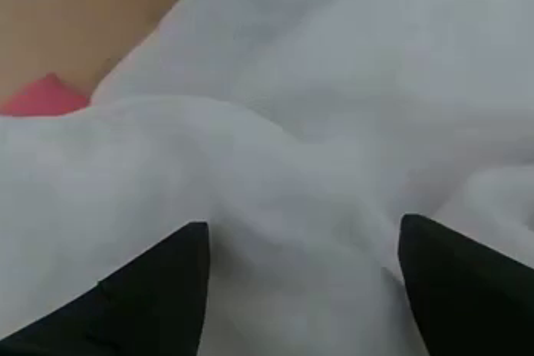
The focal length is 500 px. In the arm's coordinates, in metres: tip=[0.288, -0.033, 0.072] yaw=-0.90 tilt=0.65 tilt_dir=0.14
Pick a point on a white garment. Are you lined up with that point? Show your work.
White garment: at (303, 289)
Spot straight below the gripper: (285, 243)
Error right in the image ≈ 0.006 m
Error up in the image ≈ -0.012 m
Image right, in the arm's axes = (cos(yaw), sin(yaw)) = (cos(-0.90), sin(-0.90)) = (0.622, -0.783)
Image up, in the arm's axes = (-sin(yaw), cos(yaw)) = (0.783, 0.622)
Move = error right · image right + error up · image up = 0.006 · (0.622, -0.783) + (-0.012) · (0.783, 0.622) = (-0.006, -0.012) m
New position = tip + move = (0.288, -0.033) + (-0.006, -0.012) = (0.282, -0.045) m
Distance to move = √((-0.006)² + (-0.012)²) = 0.013 m
Lined up (within 0.02 m)? 0.013 < 0.02, so yes
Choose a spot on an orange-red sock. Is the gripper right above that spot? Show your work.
Orange-red sock: at (43, 102)
Spot straight below the gripper: (285, 243)
Error right in the image ≈ -0.061 m
Error up in the image ≈ 0.048 m
Image right, in the arm's axes = (cos(yaw), sin(yaw)) = (cos(-0.90), sin(-0.90)) = (0.622, -0.783)
Image up, in the arm's axes = (-sin(yaw), cos(yaw)) = (0.783, 0.622)
Move = error right · image right + error up · image up = -0.061 · (0.622, -0.783) + 0.048 · (0.783, 0.622) = (0.000, 0.078) m
New position = tip + move = (0.288, -0.033) + (0.000, 0.078) = (0.288, 0.045) m
Distance to move = √(0.000² + 0.078²) = 0.078 m
Lined up (within 0.02 m)? 0.078 ≥ 0.02, so no
